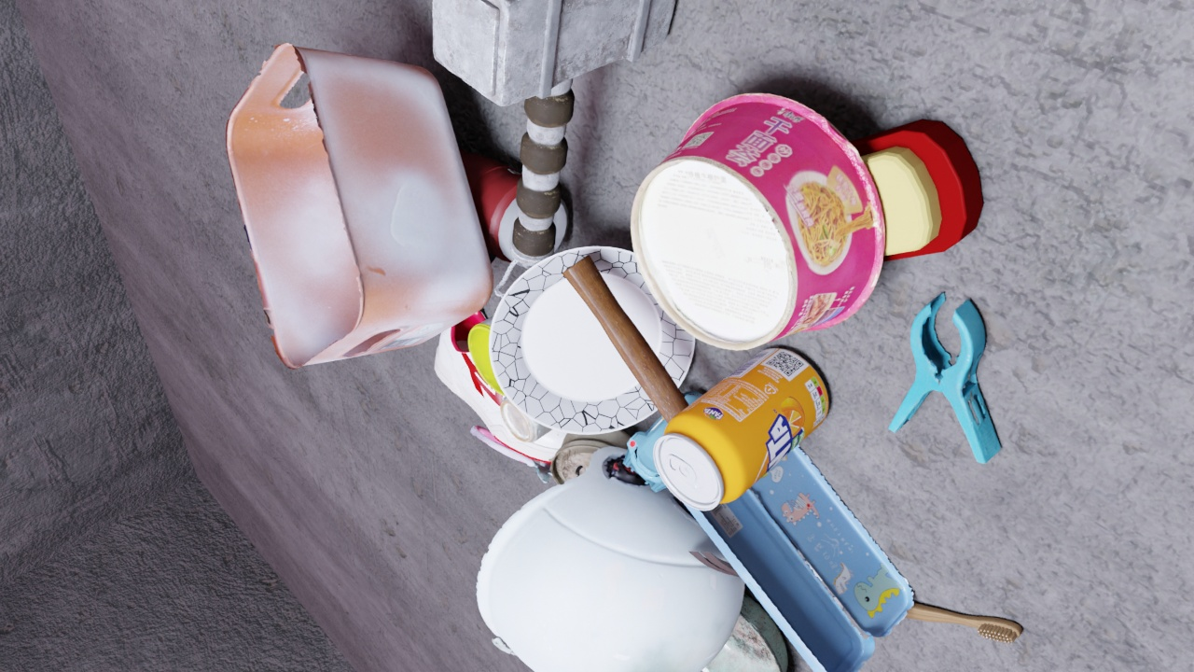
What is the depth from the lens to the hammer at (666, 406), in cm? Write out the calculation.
Opposite edges: (583, 258), (735, 574)
True size across the line of sight ~ 30.6 cm
Size in the image = sqrt((735 - 583)**2 + (574 - 258)**2) = 351 px
Focal length ~ 860 px
Depth = focal length * true size / size in the image = 860 * 30.6 / 351 = 75.0 cm
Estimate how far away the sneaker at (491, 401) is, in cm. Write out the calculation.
Opposite edges: (453, 326), (548, 465)
True size across the line of sight ~ 19.6 cm
Size in the image = sqrt((548 - 453)**2 + (465 - 326)**2) = 168 px
Depth = focal length * true size / size in the image = 860 * 19.6 / 168 = 100.3 cm
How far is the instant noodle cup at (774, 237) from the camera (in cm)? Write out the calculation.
Opposite edges: (630, 223), (886, 223)
True size across the line of sight ~ 17.5 cm
Size in the image = 886 - 630 = 256 px
Depth = focal length * true size / size in the image = 860 * 17.5 / 256 = 58.8 cm
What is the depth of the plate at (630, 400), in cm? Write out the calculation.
Opposite edges: (489, 339), (695, 339)
True size across the line of sight ~ 19.0 cm
Size in the image = 695 - 489 = 206 px
Depth = focal length * true size / size in the image = 860 * 19.0 / 206 = 79.3 cm
